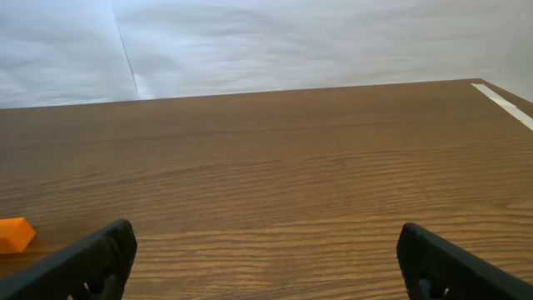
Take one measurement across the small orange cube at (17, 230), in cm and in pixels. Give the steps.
Physical size ≈ 3.7 cm
Edges: (17, 217), (17, 252)
Size in the image = 252 - 217 = 35 px
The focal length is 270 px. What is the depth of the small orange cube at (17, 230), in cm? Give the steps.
Depth = focal length · physical size / size in the image = 270 · 3.7 / 35 = 28.5 cm
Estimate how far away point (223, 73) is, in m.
0.594
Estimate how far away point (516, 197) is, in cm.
32.8
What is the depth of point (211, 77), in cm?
59.6
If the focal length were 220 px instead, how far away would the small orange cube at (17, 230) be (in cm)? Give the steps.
Depth = focal length · physical size / size in the image = 220 · 3.7 / 35 = 23.3 cm
